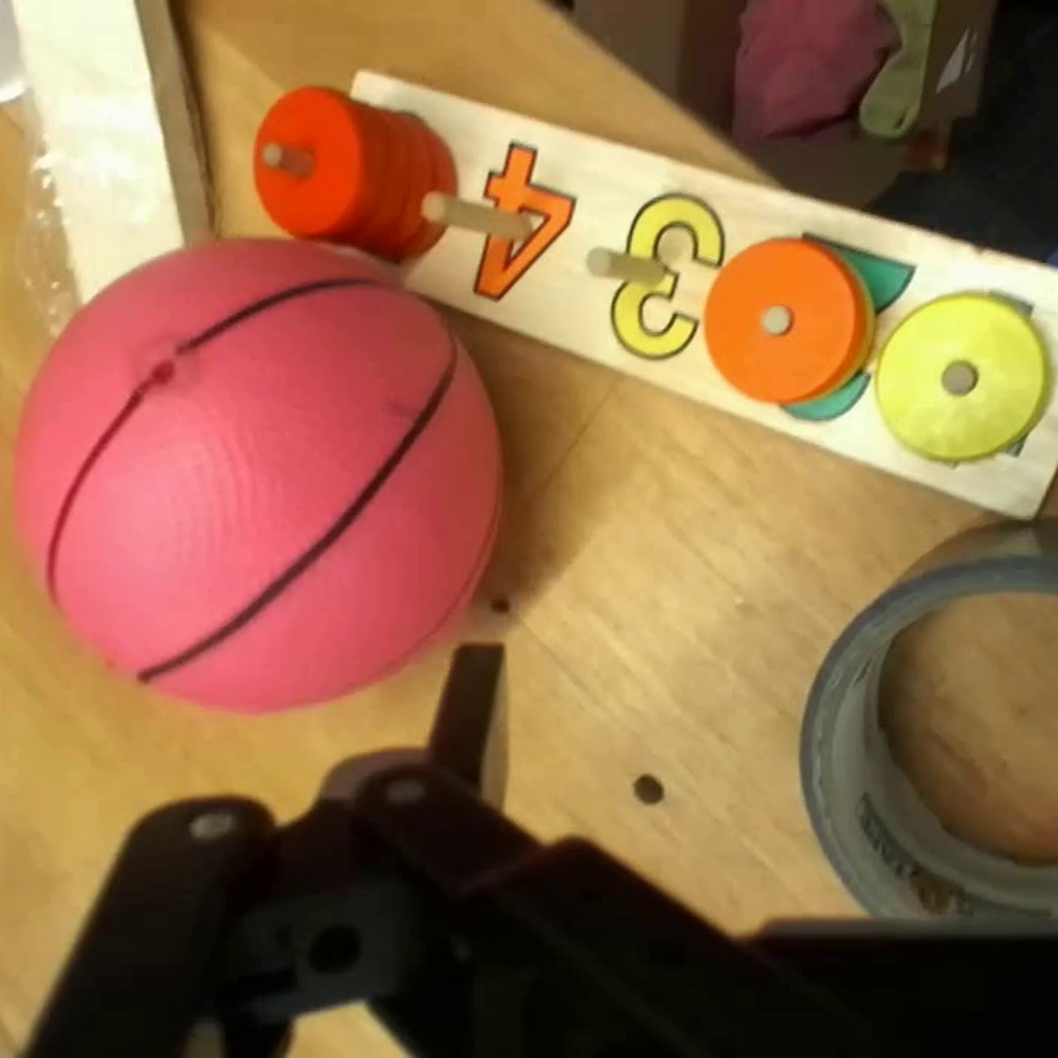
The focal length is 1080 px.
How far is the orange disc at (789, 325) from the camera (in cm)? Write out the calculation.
True span ≈ 3.8 cm
Edges: (727, 263), (844, 380)
Span in pixels = √((844 - 727)² + (380 - 263)²) = 165 px
Depth = focal length · true span / span in pixels = 1080 · 3.8 / 165 = 24.9 cm
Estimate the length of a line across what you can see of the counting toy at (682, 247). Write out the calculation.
True span ≈ 5.3 cm
Edges: (640, 377), (708, 172)
Span in pixels = √((708 - 640)² + (377 - 172)²) = 216 px
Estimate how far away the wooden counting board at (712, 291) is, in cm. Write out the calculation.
True span ≈ 5.4 cm
Edges: (682, 395), (744, 182)
Span in pixels = √((744 - 682)² + (395 - 182)²) = 222 px
Depth = focal length · true span / span in pixels = 1080 · 5.4 / 222 = 26.3 cm
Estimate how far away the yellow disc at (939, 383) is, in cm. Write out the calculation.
True span ≈ 3.6 cm
Edges: (878, 401), (1044, 354)
Span in pixels = √((1044 - 878)² + (401 - 354)²) = 173 px
Depth = focal length · true span / span in pixels = 1080 · 3.6 / 173 = 22.5 cm
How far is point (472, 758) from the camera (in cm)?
12.5
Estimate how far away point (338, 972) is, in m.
0.11
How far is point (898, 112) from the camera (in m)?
0.99
